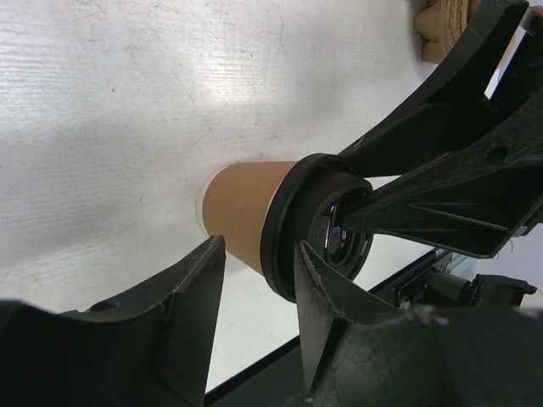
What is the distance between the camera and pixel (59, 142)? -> approx. 17.7cm
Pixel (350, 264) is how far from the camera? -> approx. 19.8cm
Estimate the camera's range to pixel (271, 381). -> approx. 33.6cm
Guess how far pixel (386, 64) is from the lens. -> approx. 36.7cm
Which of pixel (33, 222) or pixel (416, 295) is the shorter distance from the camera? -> pixel (33, 222)
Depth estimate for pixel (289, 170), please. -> approx. 17.0cm
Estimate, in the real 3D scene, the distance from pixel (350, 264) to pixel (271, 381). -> approx. 20.3cm
